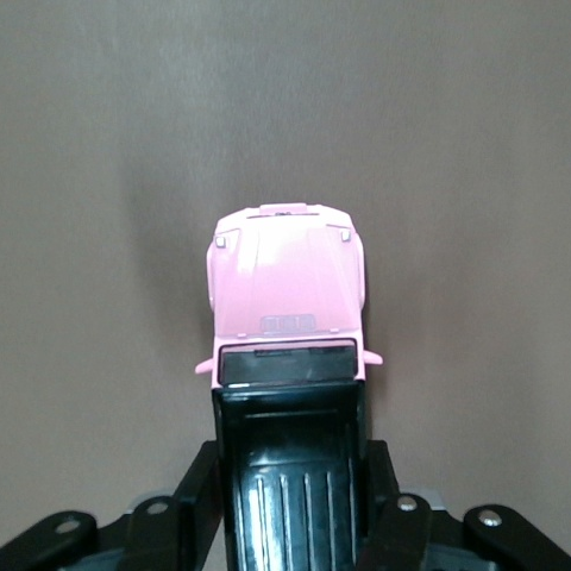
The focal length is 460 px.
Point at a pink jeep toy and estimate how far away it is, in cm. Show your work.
Position in the image: (286, 295)
Opposite edges: (212, 387), (364, 387)
Apparent size = 364 - 212 = 152 px
Real size ≈ 4.5 cm
Distance = focal length · real size / apparent size = 460 · 4.5 / 152 = 13.6 cm
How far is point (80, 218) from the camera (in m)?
0.165
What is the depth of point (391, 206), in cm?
17.1
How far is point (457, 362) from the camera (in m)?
0.179
